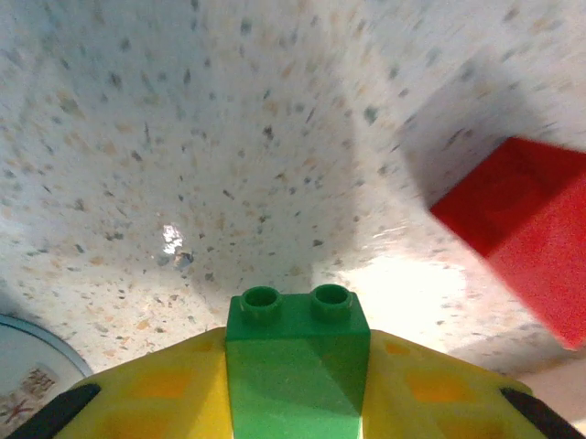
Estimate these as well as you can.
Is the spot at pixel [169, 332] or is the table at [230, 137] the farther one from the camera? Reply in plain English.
The spot at pixel [169, 332] is further away.
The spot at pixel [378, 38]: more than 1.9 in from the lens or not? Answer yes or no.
yes
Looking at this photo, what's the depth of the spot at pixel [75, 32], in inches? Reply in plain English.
Roughly 3.4 in from the viewpoint.
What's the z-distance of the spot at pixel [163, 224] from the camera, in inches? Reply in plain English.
Looks like 4.1 in.
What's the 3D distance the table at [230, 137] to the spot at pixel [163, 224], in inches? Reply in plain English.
1.3 in
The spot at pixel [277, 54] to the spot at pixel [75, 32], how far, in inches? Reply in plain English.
Around 2.0 in, point to point.
